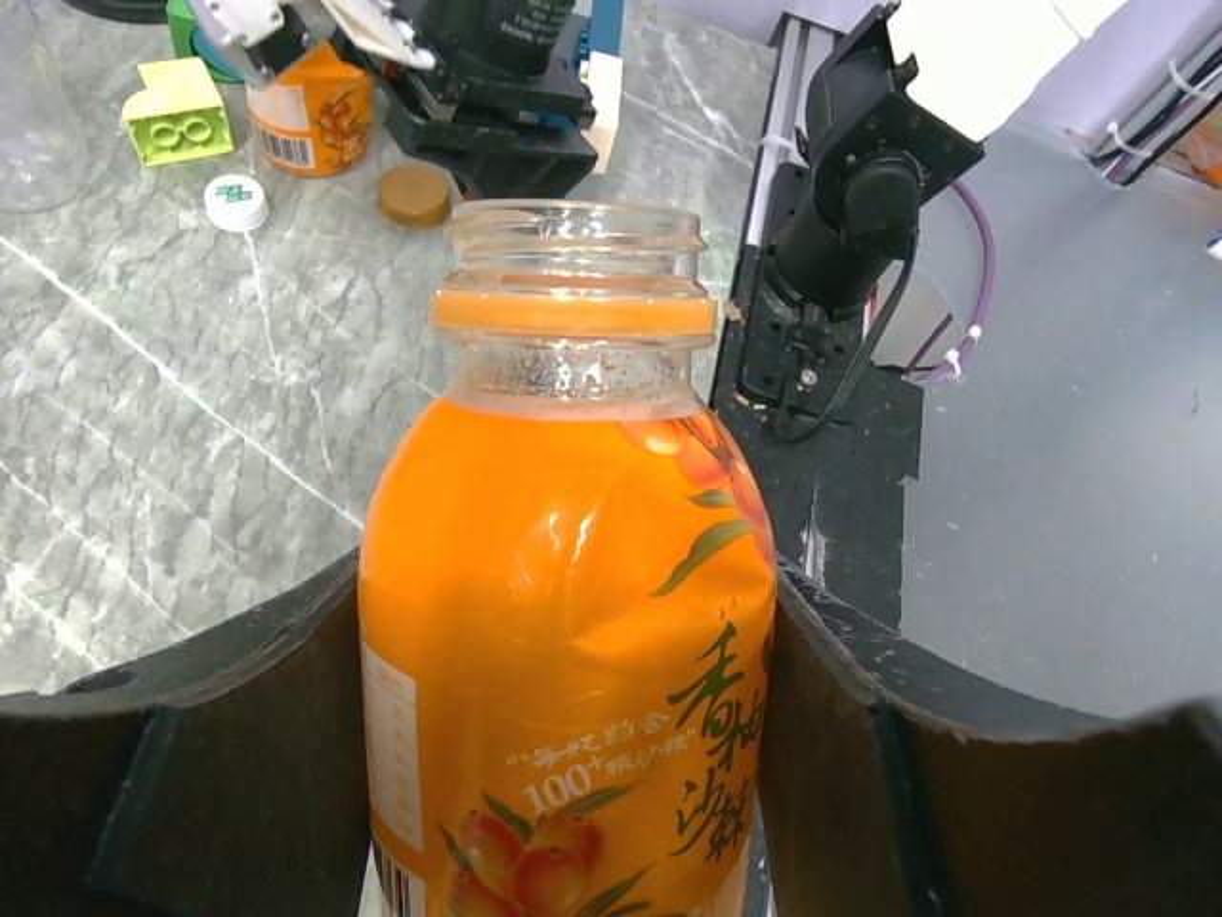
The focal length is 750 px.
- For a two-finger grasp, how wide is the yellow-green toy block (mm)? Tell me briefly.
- Something like 48 millimeters.
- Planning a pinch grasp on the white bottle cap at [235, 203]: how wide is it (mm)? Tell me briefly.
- Around 30 millimeters, I'd say.
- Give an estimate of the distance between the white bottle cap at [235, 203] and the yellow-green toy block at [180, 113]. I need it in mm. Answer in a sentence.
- I'd say 58 millimeters.
